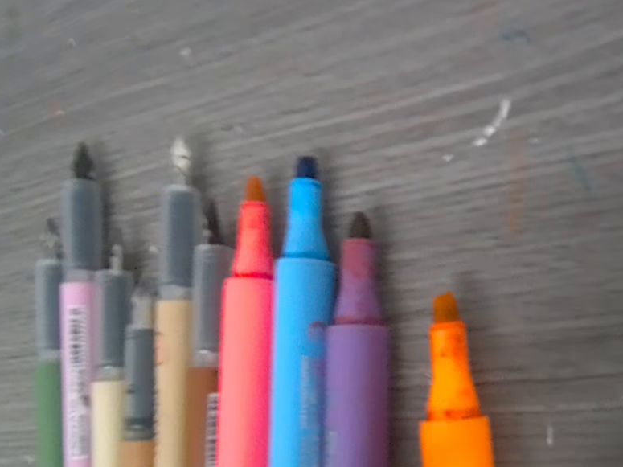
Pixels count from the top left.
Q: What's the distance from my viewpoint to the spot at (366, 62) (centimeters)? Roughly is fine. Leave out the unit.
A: 15
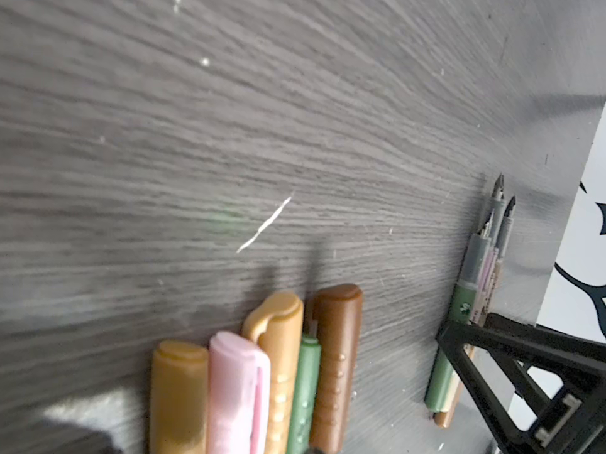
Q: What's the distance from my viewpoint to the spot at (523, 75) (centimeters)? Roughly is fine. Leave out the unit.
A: 29
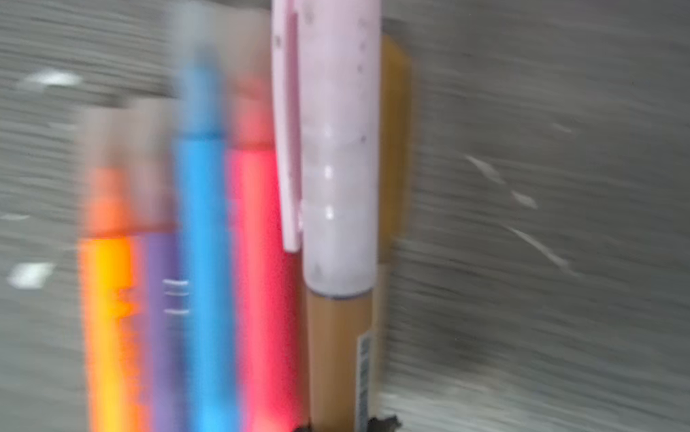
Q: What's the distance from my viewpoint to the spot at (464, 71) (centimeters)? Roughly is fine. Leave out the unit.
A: 13
